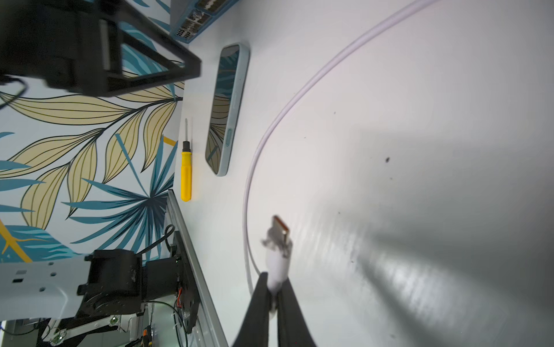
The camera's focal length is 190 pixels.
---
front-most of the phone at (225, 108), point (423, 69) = point (423, 69)
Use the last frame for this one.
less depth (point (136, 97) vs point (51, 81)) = point (51, 81)
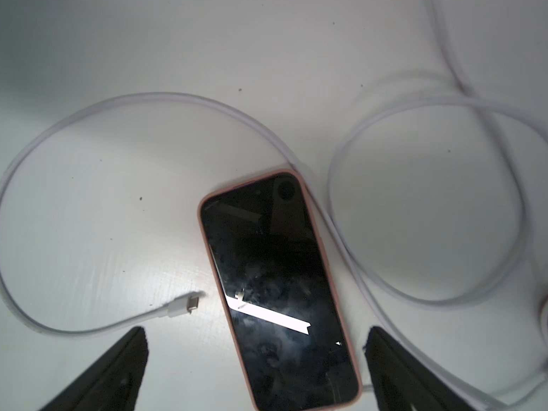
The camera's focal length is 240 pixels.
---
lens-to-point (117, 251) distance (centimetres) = 17.3
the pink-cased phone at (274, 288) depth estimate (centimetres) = 16.0
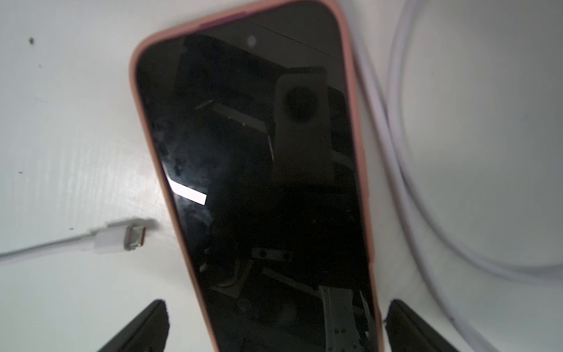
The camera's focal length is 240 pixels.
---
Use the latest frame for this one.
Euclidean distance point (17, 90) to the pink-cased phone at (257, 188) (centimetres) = 10.8
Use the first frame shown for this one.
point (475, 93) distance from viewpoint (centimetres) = 7.0
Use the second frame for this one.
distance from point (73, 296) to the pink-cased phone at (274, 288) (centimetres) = 16.0
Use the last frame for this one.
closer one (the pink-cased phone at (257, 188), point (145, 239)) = pink-cased phone at (257, 188)
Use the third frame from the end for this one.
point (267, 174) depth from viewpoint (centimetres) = 17.4
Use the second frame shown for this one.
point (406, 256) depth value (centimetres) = 16.4
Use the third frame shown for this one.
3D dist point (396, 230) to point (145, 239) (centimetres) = 11.1
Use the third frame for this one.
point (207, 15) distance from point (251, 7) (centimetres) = 1.6
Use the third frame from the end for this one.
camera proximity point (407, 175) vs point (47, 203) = point (407, 175)
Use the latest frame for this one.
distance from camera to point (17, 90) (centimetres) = 9.6
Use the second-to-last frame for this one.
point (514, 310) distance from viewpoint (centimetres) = 16.3
